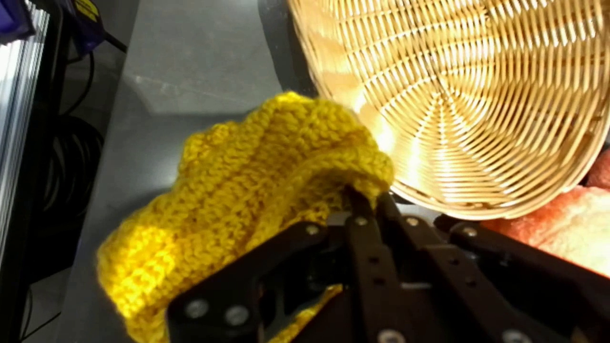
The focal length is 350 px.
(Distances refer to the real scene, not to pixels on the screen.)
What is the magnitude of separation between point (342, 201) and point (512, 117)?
0.440 ft

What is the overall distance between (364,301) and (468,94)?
0.627 ft

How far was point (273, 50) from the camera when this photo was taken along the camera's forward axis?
0.745 ft

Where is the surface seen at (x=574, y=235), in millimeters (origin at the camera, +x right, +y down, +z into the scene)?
(128, 30, 167)

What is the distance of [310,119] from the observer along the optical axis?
16.2cm

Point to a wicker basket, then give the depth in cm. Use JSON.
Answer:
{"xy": [443, 95], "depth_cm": 22.6}

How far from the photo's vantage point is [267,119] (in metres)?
0.170

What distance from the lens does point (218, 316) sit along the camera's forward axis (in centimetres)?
8.3

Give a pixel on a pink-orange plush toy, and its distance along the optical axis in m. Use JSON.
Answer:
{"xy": [558, 224], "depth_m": 0.167}

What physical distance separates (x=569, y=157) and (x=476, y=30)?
0.098 meters

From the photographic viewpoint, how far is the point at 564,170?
181mm

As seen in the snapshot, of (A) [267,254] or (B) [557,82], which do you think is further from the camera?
(B) [557,82]

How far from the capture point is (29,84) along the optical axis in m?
0.287

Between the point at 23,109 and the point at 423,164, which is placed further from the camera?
the point at 23,109

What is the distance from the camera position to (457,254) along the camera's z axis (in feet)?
0.331

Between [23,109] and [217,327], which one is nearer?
[217,327]

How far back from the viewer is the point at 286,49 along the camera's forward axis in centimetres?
22.7

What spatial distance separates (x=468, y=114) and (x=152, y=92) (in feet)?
0.669

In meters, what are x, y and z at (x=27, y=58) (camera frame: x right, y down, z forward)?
(-0.224, -0.092, 0.283)
